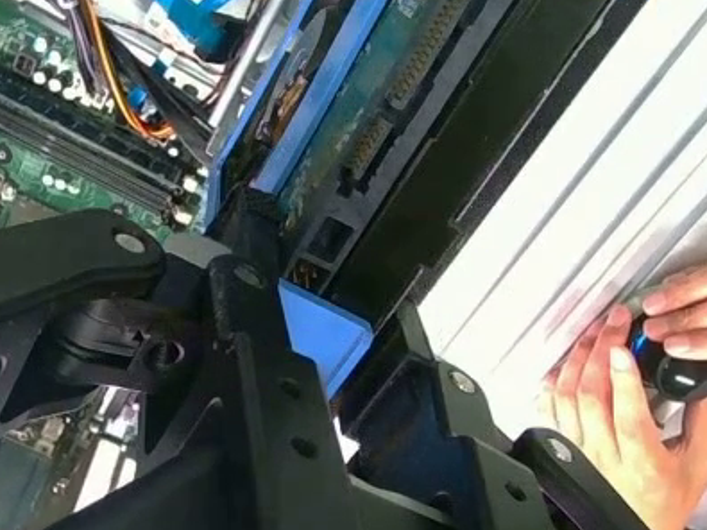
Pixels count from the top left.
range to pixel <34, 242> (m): 0.094
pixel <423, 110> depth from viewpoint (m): 0.120
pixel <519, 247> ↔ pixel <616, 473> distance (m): 0.161
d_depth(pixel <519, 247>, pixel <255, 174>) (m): 0.308
